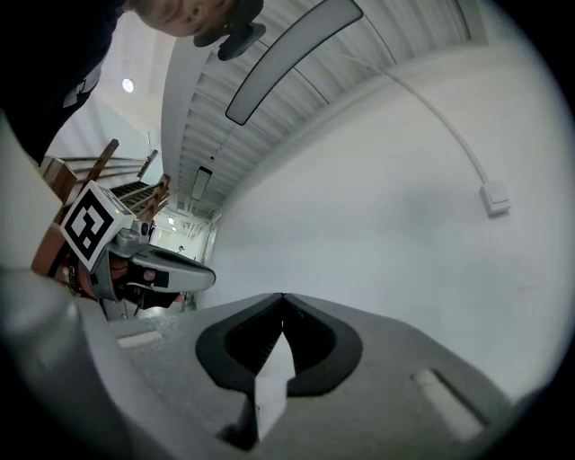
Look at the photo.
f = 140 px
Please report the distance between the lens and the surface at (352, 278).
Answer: 18.2 in
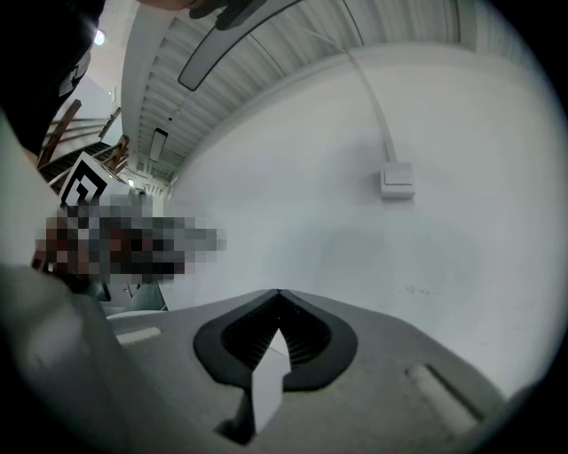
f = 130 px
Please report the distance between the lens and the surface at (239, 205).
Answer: 26.3 in
